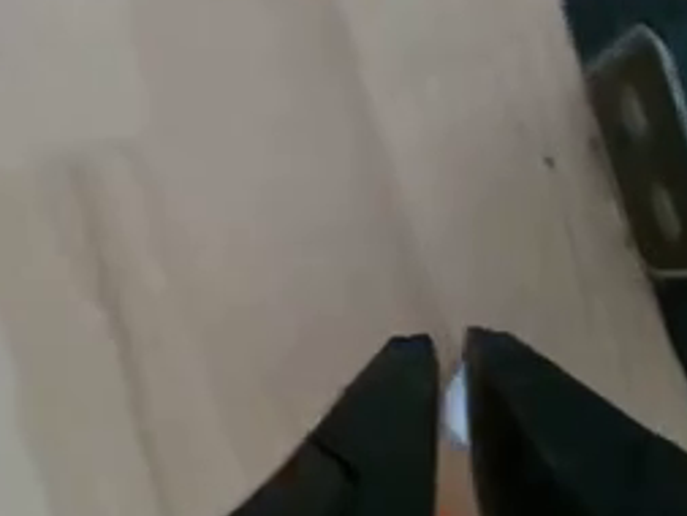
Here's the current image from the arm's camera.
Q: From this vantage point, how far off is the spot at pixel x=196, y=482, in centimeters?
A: Approx. 19.2 cm
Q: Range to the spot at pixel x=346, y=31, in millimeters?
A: Approx. 189 mm
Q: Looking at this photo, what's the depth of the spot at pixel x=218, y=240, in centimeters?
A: Approx. 19.2 cm
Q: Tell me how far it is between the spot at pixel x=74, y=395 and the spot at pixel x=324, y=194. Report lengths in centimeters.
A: Approx. 7.0 cm
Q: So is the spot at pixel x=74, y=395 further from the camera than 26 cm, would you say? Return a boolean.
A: False
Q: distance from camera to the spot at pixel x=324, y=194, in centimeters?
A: Approx. 19.0 cm
